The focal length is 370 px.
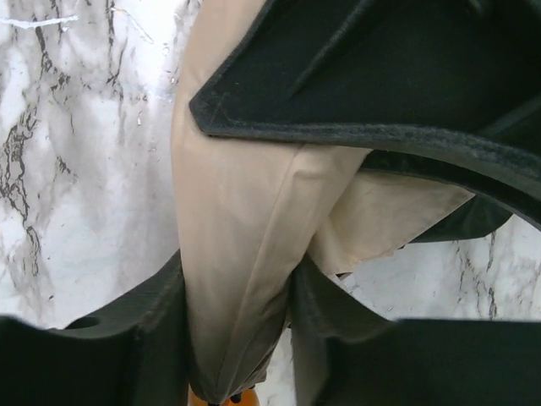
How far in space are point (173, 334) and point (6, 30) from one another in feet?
0.450

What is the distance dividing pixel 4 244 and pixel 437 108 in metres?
0.167

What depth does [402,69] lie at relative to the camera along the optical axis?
8.0 cm

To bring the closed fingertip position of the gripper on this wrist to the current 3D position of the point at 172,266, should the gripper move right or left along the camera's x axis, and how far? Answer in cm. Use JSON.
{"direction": "left", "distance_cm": 2.0}

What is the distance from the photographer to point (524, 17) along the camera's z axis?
6.4 cm

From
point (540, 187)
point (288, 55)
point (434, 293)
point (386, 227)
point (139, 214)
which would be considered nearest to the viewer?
point (540, 187)

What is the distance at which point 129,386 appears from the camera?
61 millimetres

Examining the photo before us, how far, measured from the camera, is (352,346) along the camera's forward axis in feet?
0.145

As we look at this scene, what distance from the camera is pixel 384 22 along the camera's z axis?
84 millimetres

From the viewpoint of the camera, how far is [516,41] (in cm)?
7.0

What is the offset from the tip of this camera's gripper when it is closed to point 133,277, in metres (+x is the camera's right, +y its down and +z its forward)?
(-0.050, 0.012, 0.012)

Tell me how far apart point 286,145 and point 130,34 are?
98 mm

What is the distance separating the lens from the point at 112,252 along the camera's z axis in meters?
0.158

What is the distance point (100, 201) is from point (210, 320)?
0.260 feet

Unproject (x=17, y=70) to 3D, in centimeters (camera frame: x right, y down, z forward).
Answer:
(-10.1, -5.3, 14.3)

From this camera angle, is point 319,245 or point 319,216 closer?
point 319,216

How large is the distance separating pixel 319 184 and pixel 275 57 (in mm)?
35

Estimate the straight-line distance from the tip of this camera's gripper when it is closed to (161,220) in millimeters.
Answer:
41

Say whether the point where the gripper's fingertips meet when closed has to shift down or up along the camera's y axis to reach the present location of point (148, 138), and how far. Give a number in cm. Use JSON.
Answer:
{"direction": "up", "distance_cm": 4.8}

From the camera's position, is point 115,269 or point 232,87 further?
point 115,269

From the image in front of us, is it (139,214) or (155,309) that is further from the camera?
(139,214)

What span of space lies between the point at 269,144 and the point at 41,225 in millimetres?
113

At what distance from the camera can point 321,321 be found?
0.074 metres

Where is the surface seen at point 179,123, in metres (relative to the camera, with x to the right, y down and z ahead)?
(-0.027, -0.023, 0.107)

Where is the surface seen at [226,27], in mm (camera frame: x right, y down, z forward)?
(-12, -48, 100)

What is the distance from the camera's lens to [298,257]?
11.4 cm

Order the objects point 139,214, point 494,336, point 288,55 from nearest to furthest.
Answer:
point 494,336
point 288,55
point 139,214
